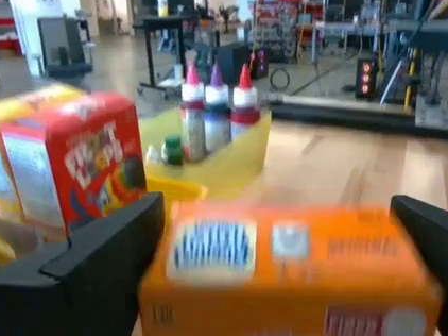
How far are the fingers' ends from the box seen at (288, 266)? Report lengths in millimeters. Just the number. 29
